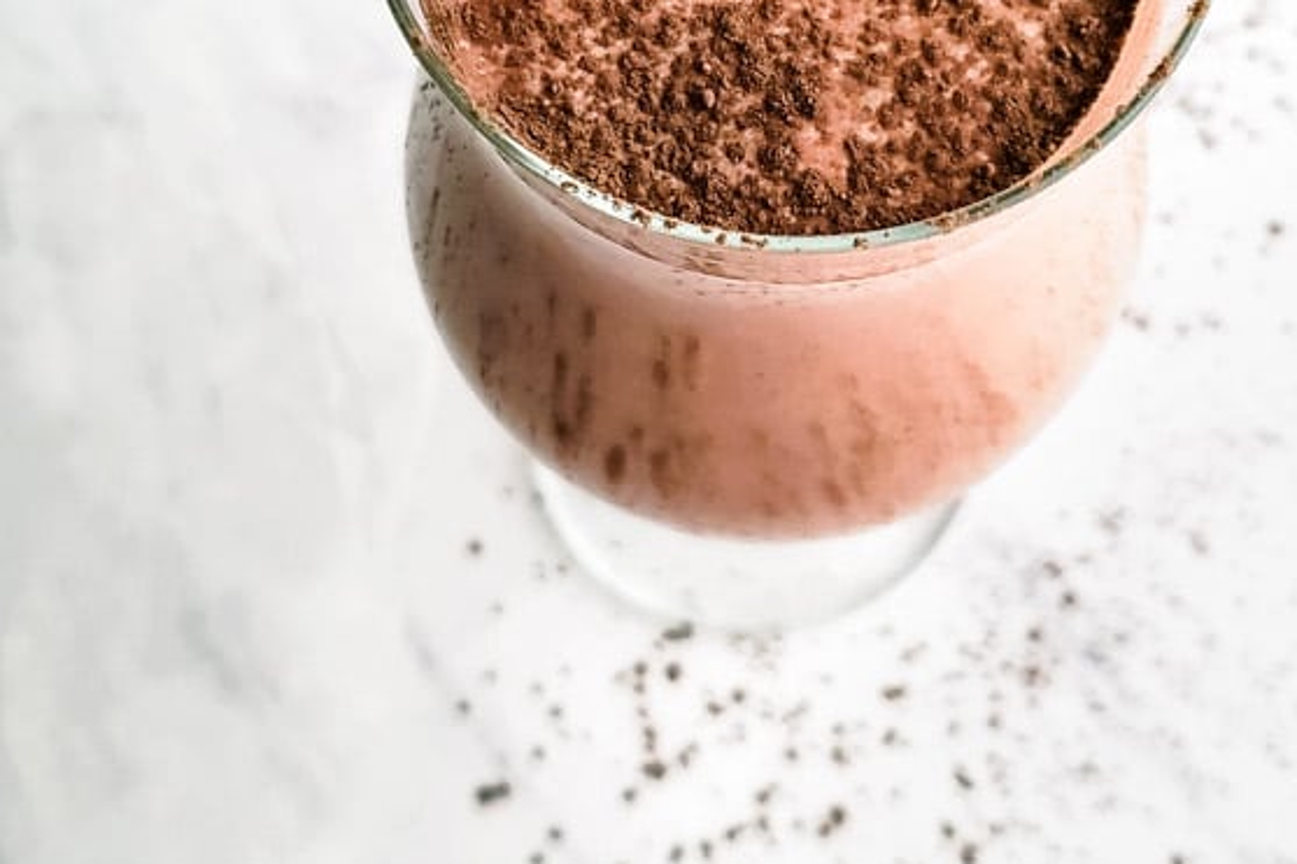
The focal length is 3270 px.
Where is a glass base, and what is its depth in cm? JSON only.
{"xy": [734, 562], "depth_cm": 43.7}
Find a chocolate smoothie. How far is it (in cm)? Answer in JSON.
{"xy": [781, 85], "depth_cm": 34.9}
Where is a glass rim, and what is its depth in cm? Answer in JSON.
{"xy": [736, 236], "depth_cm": 31.9}
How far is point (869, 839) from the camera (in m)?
0.408
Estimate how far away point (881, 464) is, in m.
0.367
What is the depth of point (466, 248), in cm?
37.1
